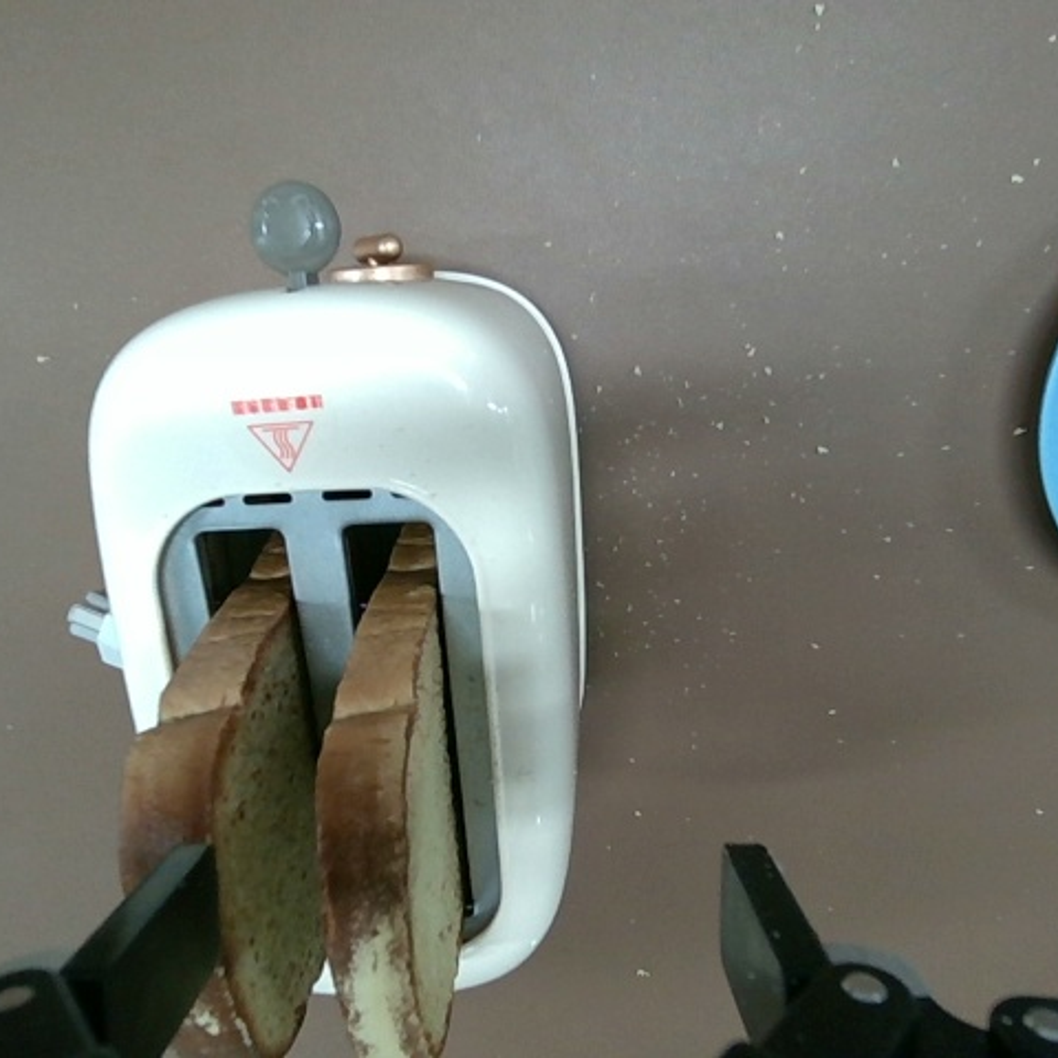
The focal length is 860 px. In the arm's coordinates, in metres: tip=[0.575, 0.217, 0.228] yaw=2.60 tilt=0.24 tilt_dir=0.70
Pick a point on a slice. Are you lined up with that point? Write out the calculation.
Slice: pixel (389, 847)
Spot straight below the gripper: (510, 678)
Gap right in the image ≈ -0.018 m
Gap up in the image ≈ -0.003 m
Image right, in the arm's axes = (cos(yaw), sin(yaw)) = (cos(2.60), sin(2.60)) = (-0.857, 0.516)
Image up, in the arm's axes = (-sin(yaw), cos(yaw)) = (-0.516, -0.857)
Move = gap right × image right + gap up × image up = -0.018 × (-0.857, 0.516) + (-0.003) × (-0.516, -0.857) = (0.017, -0.007) m
New position = tip + move = (0.575, 0.217) + (0.017, -0.007) = (0.592, 0.210) m
Distance to move = √(0.017² + (-0.007)²) = 0.018 m
Lined up (within 0.02 m)? 0.018 < 0.02, so yes
